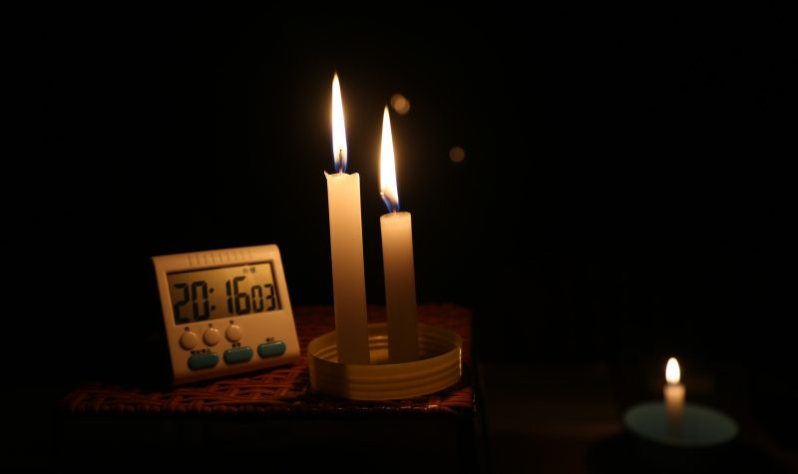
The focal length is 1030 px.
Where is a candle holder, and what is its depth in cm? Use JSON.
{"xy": [385, 372], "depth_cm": 58.3}
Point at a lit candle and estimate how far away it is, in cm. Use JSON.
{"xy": [346, 245], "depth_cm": 59.5}
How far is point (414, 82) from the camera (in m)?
0.88
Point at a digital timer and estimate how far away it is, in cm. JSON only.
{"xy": [225, 311], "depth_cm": 66.6}
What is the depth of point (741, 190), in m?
0.88
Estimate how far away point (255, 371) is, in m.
0.66
